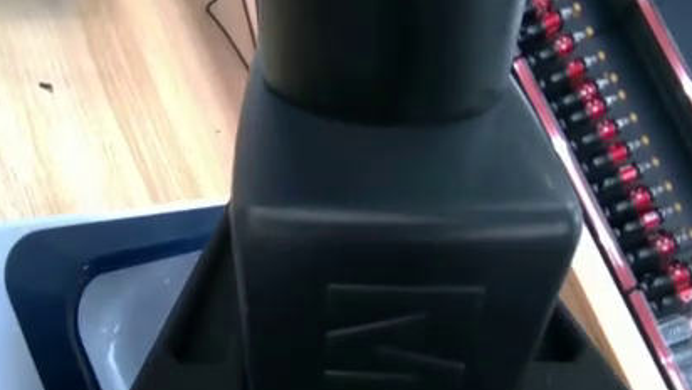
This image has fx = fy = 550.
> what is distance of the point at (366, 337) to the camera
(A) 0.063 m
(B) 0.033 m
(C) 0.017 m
A
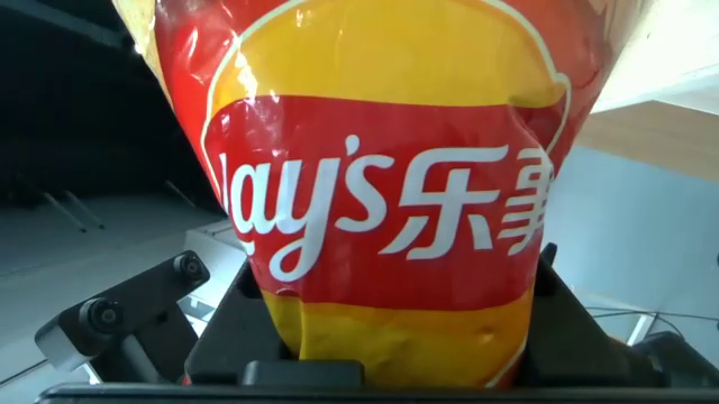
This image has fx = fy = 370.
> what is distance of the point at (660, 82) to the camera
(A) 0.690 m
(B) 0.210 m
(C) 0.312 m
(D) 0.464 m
C
